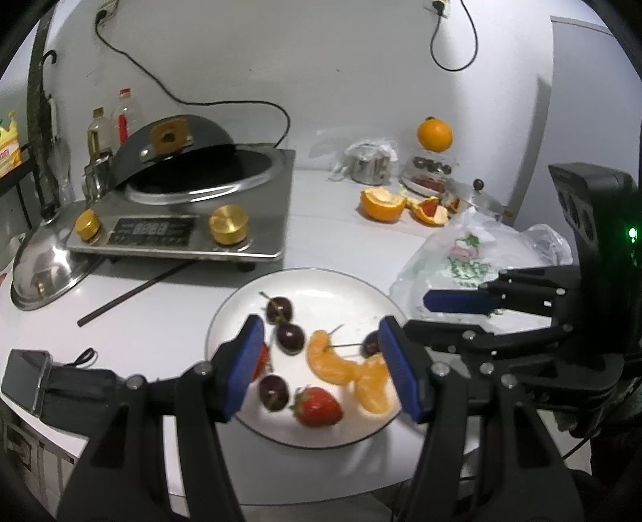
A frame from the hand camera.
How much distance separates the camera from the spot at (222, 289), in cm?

about 27.7 cm

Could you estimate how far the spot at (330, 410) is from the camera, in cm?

about 15.1 cm

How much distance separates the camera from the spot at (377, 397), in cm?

about 16.4 cm

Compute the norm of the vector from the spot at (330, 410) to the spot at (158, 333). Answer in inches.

about 7.5 in

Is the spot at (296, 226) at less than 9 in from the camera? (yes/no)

no

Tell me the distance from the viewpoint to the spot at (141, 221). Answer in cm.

about 24.4 cm

